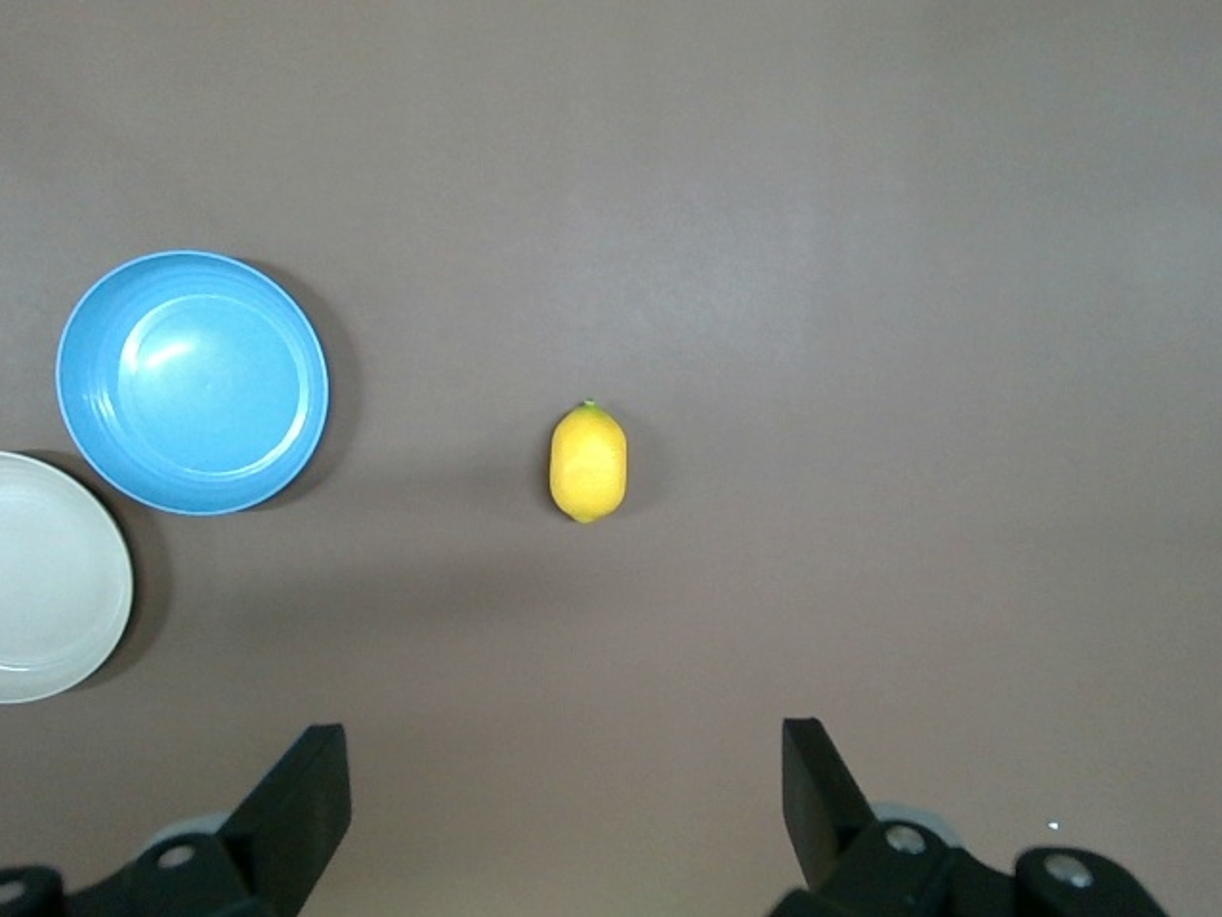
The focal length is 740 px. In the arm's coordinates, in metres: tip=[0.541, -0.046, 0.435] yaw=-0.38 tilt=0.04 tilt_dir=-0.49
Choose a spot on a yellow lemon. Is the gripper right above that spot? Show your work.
Yellow lemon: at (587, 465)
Spot straight below the gripper: (575, 481)
Error right in the image ≈ 0.009 m
Error up in the image ≈ 0.011 m
Image right, in the arm's axes = (cos(yaw), sin(yaw)) = (cos(-0.38), sin(-0.38)) = (0.929, -0.371)
Image up, in the arm's axes = (-sin(yaw), cos(yaw)) = (0.371, 0.929)
Move = error right × image right + error up × image up = 0.009 × (0.929, -0.371) + 0.011 × (0.371, 0.929) = (0.012, 0.007) m
Goal = tip + move = (0.541, -0.046) + (0.012, 0.007) = (0.553, -0.039) m
Distance to move = √(0.012² + 0.007²) = 0.014 m
Lined up (within 0.02 m)? 0.014 < 0.02, so yes
